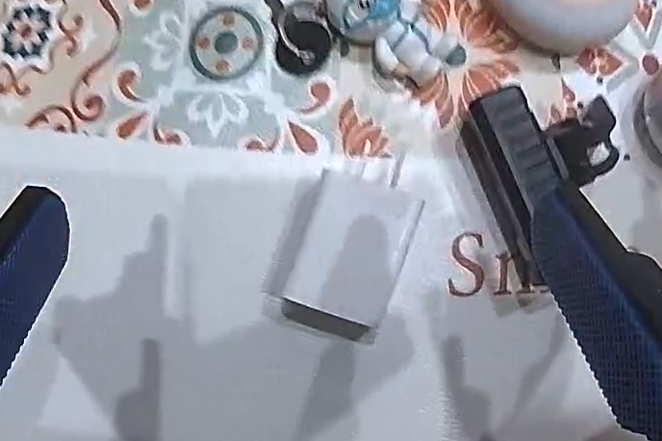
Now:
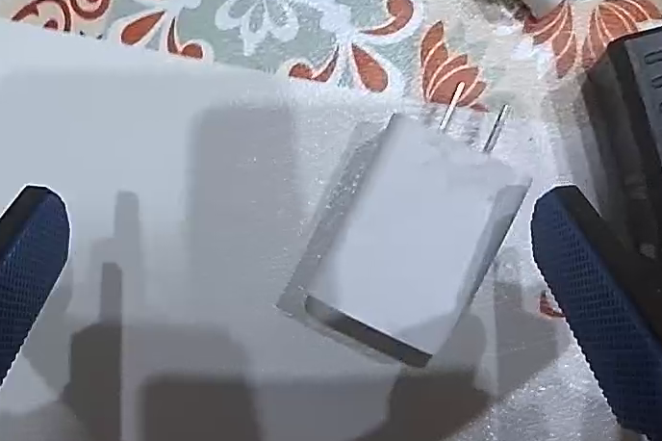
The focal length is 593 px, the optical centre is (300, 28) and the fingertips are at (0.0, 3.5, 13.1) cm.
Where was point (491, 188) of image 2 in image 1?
[398, 210]
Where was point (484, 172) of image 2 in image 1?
[392, 200]
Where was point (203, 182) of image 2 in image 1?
[194, 233]
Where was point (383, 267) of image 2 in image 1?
[330, 271]
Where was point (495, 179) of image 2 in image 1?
[400, 204]
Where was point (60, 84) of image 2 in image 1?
[72, 174]
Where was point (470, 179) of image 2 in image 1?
[383, 206]
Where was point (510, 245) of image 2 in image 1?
[416, 247]
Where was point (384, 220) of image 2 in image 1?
[326, 241]
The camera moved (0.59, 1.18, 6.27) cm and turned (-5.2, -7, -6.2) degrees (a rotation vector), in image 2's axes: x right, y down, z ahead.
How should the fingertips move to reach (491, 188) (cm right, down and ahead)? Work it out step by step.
In image 1: (398, 210)
Lens distortion: too large to triangulate
Depth by eye: about 12.3 cm
Right of the camera: about 4.2 cm
Down from the camera: about 3.5 cm
From the fingertips = (right, down, depth) - fingertips = (4.2, 3.5, 12.3) - (0.0, 3.5, 13.1) = (4.2, 0.0, -0.8) cm
Would closing now pinch that exact spot? maybe
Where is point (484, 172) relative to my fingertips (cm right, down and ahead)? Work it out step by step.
In image 1: (392, 200)
Lens distortion: too large to triangulate
Depth by eye: about 12.5 cm
Right of the camera: about 4.1 cm
Down from the camera: about 3.2 cm
From the fingertips = (right, down, depth) - fingertips = (4.1, 3.2, 12.5) - (0.0, 3.5, 13.1) = (4.1, -0.3, -0.6) cm
Would closing now pinch that exact spot? maybe
